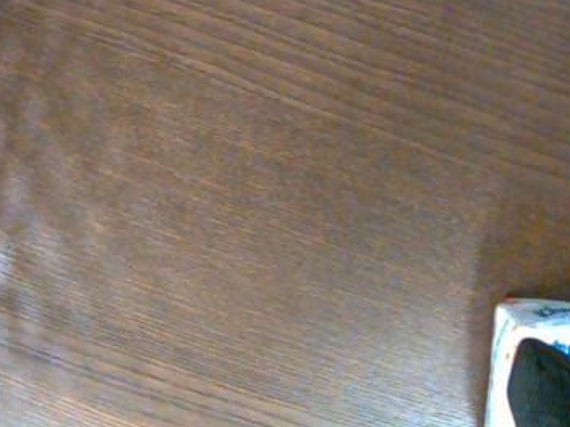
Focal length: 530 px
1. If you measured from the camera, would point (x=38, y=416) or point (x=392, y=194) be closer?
point (x=392, y=194)
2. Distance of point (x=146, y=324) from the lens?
257 mm
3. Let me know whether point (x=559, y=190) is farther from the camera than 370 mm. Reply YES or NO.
NO
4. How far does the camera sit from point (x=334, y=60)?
223 mm
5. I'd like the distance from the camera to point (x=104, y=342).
261 mm
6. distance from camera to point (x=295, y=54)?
224 mm
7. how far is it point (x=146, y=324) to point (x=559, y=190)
196 mm
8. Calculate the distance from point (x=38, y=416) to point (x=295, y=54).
227 mm
